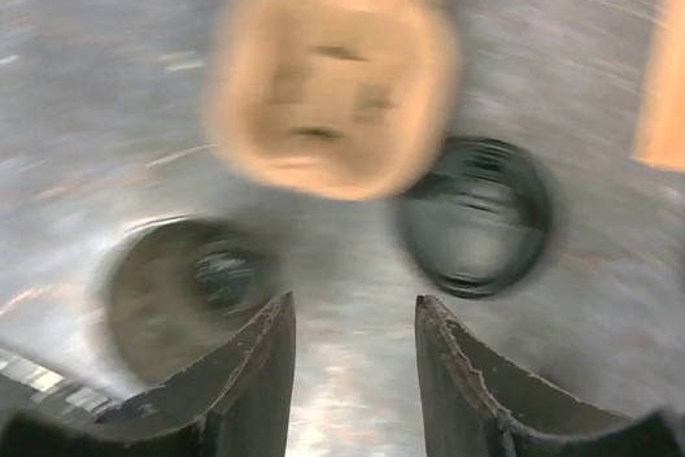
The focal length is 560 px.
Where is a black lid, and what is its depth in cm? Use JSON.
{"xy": [475, 212], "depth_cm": 33.2}
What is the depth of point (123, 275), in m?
0.348
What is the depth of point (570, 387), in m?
0.373
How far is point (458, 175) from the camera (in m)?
0.326
